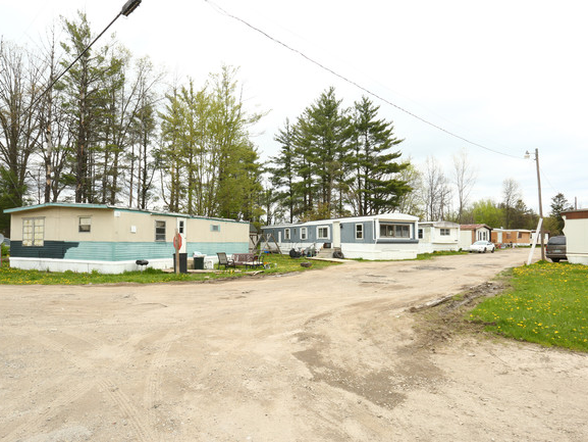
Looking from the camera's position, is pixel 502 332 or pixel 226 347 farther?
pixel 502 332

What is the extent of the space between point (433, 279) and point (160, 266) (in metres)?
13.0

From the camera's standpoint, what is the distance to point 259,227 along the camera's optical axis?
3501 centimetres

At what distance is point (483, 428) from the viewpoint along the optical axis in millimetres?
2861

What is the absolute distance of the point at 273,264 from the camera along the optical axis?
1935cm

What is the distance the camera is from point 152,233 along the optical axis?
15.5 meters

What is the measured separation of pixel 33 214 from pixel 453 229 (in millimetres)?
36619

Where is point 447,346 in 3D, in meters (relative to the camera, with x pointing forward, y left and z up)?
(5.17, -2.52, -2.05)

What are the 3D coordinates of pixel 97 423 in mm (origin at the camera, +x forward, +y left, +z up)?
(2783, 1782, -1826)

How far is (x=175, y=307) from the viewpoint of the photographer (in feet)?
25.5

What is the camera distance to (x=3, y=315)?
6504 millimetres

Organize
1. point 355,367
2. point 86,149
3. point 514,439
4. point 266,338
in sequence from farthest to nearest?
point 86,149 > point 266,338 > point 355,367 > point 514,439

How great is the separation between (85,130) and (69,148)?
1.69 metres

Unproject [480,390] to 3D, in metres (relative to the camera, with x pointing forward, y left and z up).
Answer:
(3.65, -2.14, -1.95)

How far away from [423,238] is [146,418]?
32634 mm

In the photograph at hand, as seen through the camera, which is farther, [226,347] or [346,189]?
[346,189]

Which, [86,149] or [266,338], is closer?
[266,338]

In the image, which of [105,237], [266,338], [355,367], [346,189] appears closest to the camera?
[355,367]

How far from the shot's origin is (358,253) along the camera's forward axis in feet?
79.8

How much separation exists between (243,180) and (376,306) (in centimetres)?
1841

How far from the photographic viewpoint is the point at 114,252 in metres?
13.8

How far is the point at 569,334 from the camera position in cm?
547

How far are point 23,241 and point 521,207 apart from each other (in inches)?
2919
